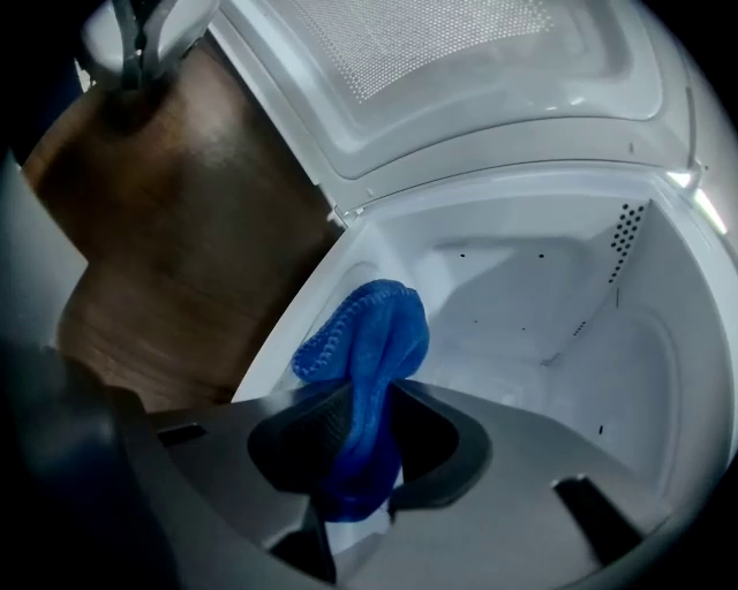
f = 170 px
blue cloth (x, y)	(373, 327)
